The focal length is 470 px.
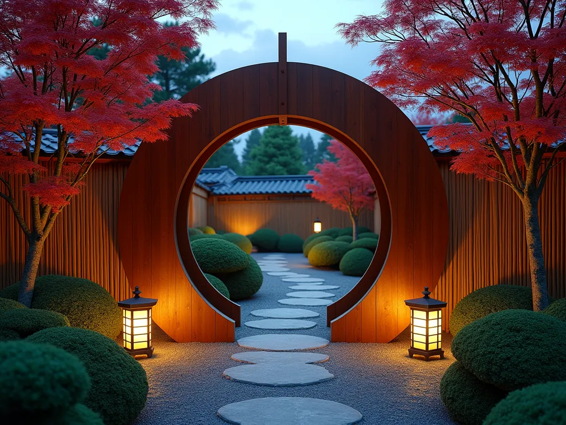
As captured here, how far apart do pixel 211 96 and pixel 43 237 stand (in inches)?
93.9

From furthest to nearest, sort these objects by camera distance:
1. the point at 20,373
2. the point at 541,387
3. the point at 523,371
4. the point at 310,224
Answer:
the point at 310,224 > the point at 523,371 > the point at 541,387 > the point at 20,373

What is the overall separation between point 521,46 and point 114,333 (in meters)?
4.91

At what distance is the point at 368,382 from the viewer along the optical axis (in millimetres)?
4086

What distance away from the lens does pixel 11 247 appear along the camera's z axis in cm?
568

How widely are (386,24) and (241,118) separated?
1869 millimetres

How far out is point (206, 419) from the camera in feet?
10.8

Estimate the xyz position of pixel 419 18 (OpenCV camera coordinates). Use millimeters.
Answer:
(1414, -2010, 4891)

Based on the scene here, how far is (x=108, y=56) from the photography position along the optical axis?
4.90 m

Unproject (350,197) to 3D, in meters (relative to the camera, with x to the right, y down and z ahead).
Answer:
(2.27, -0.51, 15.95)

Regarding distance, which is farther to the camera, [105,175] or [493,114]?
[105,175]

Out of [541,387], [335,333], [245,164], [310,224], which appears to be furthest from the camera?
[245,164]

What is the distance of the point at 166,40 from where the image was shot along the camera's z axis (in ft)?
15.0

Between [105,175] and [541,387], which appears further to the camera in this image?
[105,175]

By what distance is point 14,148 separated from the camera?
15.4 feet

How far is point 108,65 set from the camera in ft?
15.6

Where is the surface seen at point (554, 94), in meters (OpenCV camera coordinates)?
(2.71, -1.17, 4.71)

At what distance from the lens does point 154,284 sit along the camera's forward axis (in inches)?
217

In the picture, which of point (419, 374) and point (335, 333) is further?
point (335, 333)

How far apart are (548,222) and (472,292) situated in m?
1.32

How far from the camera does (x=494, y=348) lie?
306cm

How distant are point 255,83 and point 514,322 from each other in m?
3.69

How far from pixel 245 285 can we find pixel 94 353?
5302 mm
